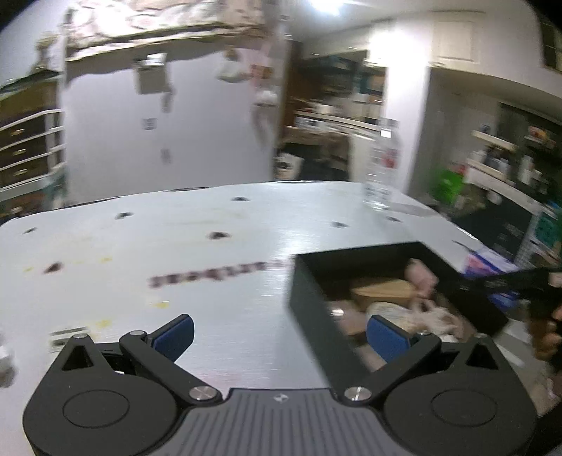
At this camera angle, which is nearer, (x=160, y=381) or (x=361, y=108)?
(x=160, y=381)

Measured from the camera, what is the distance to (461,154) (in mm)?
1682

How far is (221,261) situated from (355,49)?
275.6 centimetres

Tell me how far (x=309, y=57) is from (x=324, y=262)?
355.0 centimetres

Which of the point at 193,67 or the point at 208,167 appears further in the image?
the point at 208,167

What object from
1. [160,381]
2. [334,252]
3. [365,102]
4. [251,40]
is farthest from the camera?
[365,102]

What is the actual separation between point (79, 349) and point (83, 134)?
1358mm

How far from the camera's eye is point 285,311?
0.29 metres

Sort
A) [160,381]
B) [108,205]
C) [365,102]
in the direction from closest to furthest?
1. [160,381]
2. [108,205]
3. [365,102]

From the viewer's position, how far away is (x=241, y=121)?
1201 millimetres

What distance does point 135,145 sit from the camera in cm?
105.3

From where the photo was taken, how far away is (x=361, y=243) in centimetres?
44.8

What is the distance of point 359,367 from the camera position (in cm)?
16.5

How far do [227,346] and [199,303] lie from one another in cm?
7.0

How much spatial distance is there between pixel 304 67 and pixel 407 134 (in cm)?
206.6

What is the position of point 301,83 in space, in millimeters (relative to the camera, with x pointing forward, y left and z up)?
(3010, -283, 2359)

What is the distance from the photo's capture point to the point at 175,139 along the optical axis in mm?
1121

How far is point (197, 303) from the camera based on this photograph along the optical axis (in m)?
0.29

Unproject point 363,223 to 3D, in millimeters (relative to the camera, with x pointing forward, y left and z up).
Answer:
(524, -171, 68)

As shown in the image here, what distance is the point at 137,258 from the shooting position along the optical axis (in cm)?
34.6

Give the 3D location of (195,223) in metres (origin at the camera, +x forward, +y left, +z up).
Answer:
(0.454, 0.153, 0.059)

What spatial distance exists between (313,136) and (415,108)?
954 millimetres

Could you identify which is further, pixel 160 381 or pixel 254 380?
pixel 254 380
